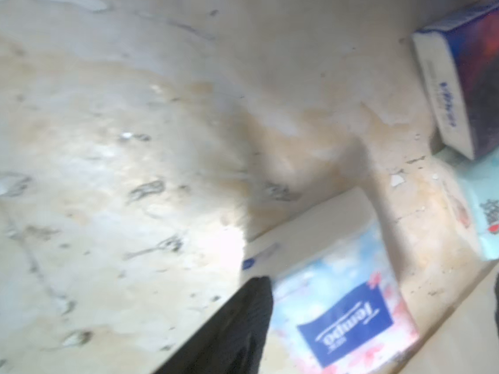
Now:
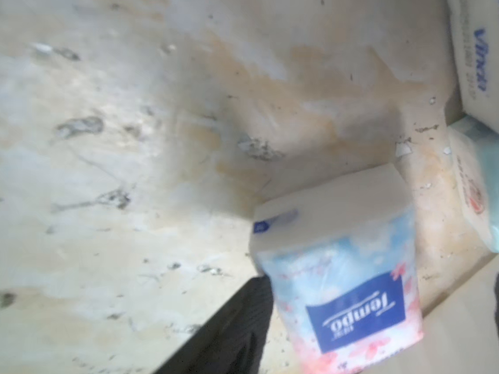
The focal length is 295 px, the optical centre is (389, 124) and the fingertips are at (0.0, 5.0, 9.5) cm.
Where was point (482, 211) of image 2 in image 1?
[469, 225]
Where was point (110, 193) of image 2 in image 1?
[167, 239]
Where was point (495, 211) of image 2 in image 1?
[478, 223]
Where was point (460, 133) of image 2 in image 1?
[442, 161]
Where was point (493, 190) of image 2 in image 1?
[473, 205]
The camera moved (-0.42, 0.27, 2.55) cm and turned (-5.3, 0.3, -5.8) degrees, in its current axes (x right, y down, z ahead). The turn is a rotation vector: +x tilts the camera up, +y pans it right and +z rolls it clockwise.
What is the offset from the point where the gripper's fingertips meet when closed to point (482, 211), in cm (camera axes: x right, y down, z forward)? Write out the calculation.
Match in image 1: (469, 225)
Lens distortion: small
With the camera's turn undone = (469, 225) rotated by (5.3, -0.3, 5.8) degrees = (456, 202)
Disparity in x = 456 - 482 = -26 px
Pixels from centre = 456 - 389 = 67 px
Depth = (focal length × move right - pixels from centre × move ahead) / disparity = (295 × (-0.42) - 67 × 2.55) / (-26) = (-123.9 - 170.85) / (-26) = -294.75 / (-26) = 11.3 cm
Right of the camera ≈ 3.6 cm
Down from the camera ≈ 3.1 cm
Offset = (right, down, depth) - fingertips = (3.6, 3.1, 11.3) - (0.0, 5.0, 9.5) = (3.6, -1.9, 1.8) cm
Between the fingers? no
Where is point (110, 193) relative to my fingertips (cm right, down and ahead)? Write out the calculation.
Match in image 1: (167, 239)
Lens distortion: small
With the camera's turn undone = (167, 239) rotated by (5.3, -0.3, 5.8) degrees = (162, 187)
Disparity in x = 162 - 110 = 52 px
Pixels from centre = 162 - 389 = -227 px
Depth = (focal length × move right - pixels from centre × move ahead) / disparity = (295 × (-0.42) - (-227) × 2.55) / 52 = (-123.9 - (-578.85)) / 52 = 454.95 / 52 = 8.7 cm
Right of the camera = (x - centre x) × depth / focal length = (110 - 389) × 8.7 / 295 = -8.2 cm
Down from the camera = (y - centre y) × depth / focal length = (193 - 124) × 8.7 / 295 = 2.0 cm
Offset = (right, down, depth) - fingertips = (-8.2, 2.0, 8.7) - (0.0, 5.0, 9.5) = (-8.2, -3.0, -0.8) cm
Between the fingers? no
